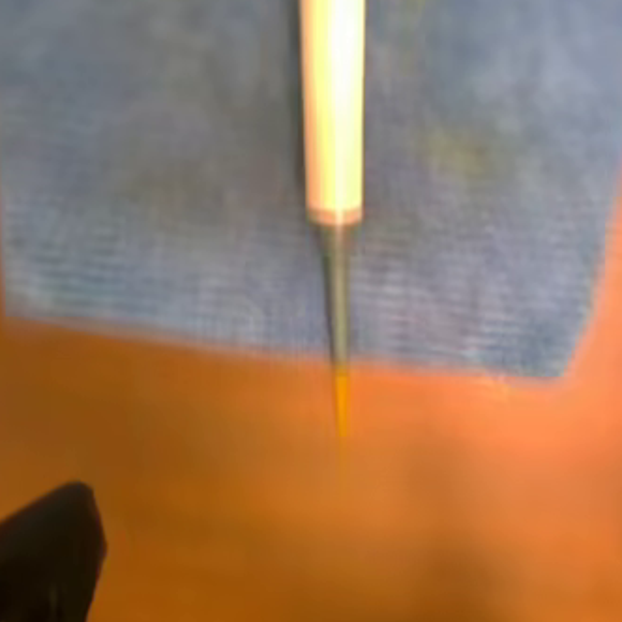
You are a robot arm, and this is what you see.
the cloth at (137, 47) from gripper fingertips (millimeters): 246
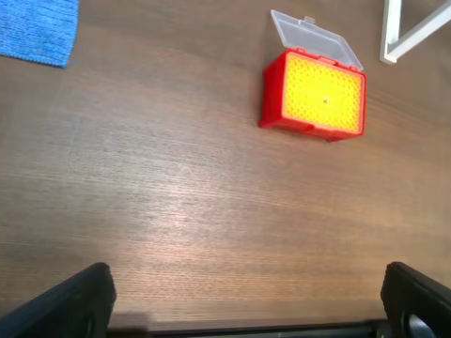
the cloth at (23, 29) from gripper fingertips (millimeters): 338
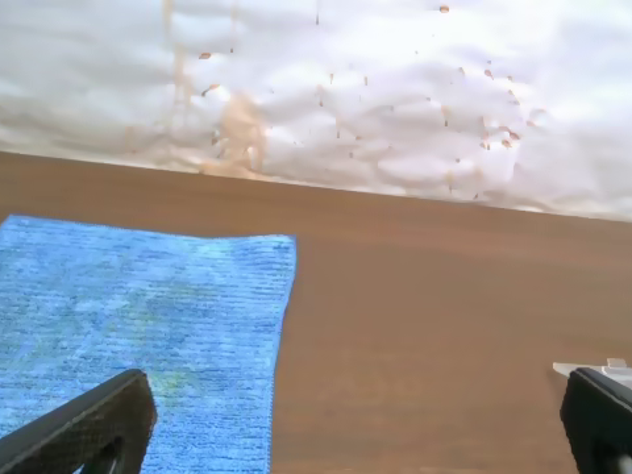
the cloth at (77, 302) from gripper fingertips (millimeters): 339
